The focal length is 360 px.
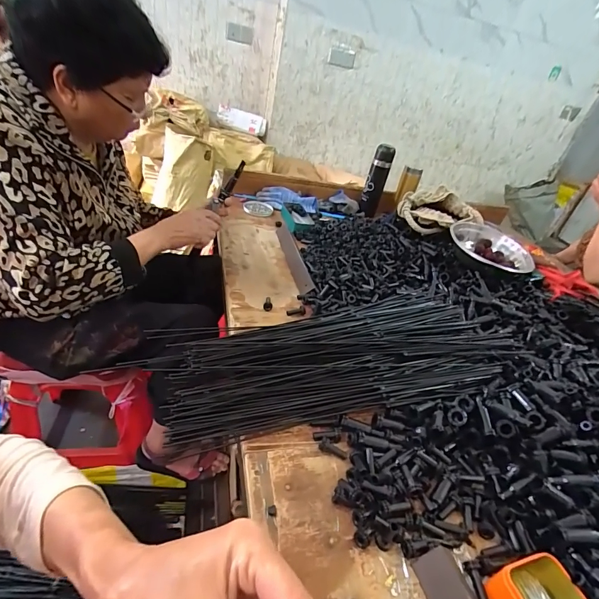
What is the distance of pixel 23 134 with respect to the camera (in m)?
0.545

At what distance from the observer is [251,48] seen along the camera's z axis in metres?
2.365

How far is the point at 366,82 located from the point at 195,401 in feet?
8.382

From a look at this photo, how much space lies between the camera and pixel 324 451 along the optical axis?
1.572 feet

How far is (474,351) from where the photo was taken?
62.7 centimetres

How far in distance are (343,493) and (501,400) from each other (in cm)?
29.0

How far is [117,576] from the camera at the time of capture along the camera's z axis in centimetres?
19.9

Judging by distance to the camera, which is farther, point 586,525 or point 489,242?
point 489,242

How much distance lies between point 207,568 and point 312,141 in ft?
8.431

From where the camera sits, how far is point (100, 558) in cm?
21.2

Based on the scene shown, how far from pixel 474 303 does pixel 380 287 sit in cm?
19.8

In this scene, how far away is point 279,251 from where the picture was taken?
0.904 meters

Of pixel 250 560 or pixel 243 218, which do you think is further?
pixel 243 218

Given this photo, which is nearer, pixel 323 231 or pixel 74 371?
pixel 74 371

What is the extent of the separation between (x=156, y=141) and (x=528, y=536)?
217.6cm

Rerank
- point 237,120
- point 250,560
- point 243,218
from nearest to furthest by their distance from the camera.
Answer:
point 250,560 → point 243,218 → point 237,120

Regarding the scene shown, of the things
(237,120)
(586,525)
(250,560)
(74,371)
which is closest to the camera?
(250,560)

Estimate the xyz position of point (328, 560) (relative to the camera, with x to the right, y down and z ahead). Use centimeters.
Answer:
(3.1, 27.5, 37.7)

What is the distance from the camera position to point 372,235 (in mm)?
972

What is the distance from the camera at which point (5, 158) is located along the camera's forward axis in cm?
52.6

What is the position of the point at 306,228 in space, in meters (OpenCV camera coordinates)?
(0.020, -0.199, 1.006)

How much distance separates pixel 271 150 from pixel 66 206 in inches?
61.55

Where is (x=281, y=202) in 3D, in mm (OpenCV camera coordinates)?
(-57, -307, 1129)
